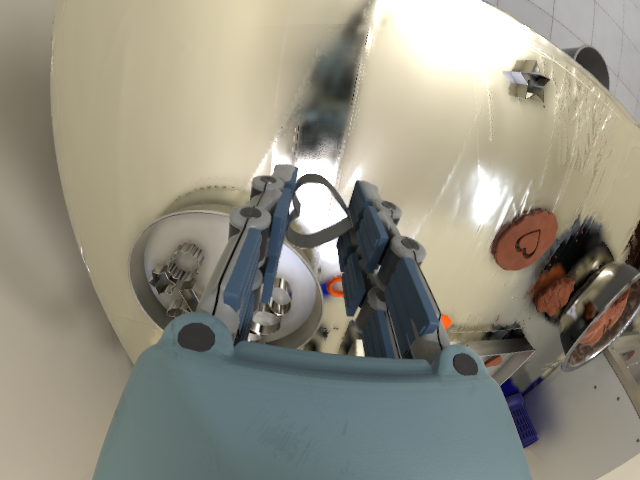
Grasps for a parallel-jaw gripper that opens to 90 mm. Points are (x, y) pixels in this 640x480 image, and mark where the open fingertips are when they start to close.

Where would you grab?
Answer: [[506, 55], [542, 111]]

